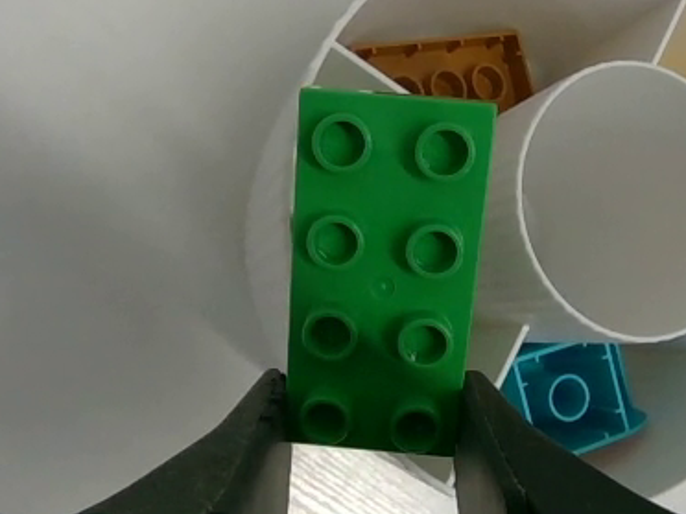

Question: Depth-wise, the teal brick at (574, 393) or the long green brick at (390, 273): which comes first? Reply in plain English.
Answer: Weighing the teal brick at (574, 393) against the long green brick at (390, 273) for camera distance, the nearer is the long green brick.

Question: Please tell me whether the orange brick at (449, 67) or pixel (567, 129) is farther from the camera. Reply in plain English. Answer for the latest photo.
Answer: Of the orange brick at (449, 67) and pixel (567, 129), the more distant from the viewpoint is the orange brick at (449, 67).

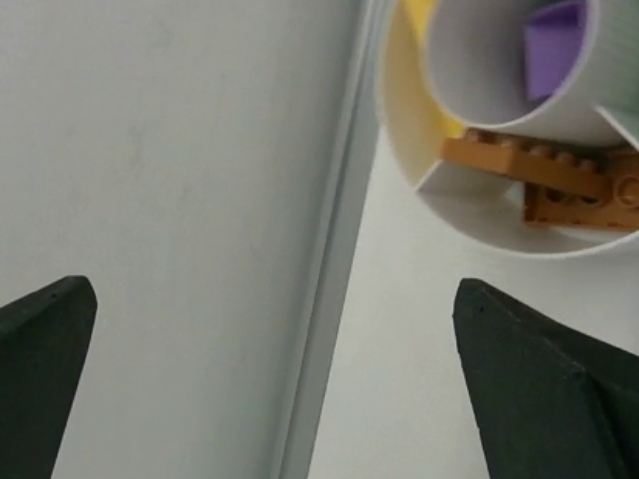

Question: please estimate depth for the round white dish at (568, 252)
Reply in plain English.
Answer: The camera sees the round white dish at (568, 252) at a depth of 0.212m.

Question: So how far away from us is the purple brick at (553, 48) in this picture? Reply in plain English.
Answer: The depth of the purple brick at (553, 48) is 0.225m.

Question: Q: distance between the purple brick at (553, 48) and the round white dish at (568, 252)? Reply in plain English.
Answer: A straight line from the purple brick at (553, 48) to the round white dish at (568, 252) would be 0.077m long.

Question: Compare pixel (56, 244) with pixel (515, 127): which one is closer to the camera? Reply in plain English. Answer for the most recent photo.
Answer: Comparing how far pixel (56, 244) and pixel (515, 127) are from the camera, the nearer is pixel (515, 127).

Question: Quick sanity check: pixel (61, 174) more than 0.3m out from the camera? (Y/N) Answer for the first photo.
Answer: N

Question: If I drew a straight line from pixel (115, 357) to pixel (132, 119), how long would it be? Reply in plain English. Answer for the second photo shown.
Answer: Pixel (115, 357) and pixel (132, 119) are 0.164m apart.

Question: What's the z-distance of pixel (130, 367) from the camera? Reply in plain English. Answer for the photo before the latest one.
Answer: From where the picture was taken, pixel (130, 367) is about 0.236m away.

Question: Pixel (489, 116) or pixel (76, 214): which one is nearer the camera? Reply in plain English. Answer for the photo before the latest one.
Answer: Between pixel (489, 116) and pixel (76, 214), the one that comes first in depth is pixel (489, 116).

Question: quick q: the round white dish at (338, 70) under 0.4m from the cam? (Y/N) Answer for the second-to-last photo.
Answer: Y

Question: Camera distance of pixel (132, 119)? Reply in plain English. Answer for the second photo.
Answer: The estimated depth of pixel (132, 119) from the camera is 0.369m.

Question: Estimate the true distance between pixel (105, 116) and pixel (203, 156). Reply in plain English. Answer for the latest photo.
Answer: Taking depth into account, pixel (105, 116) and pixel (203, 156) are 0.074m apart.

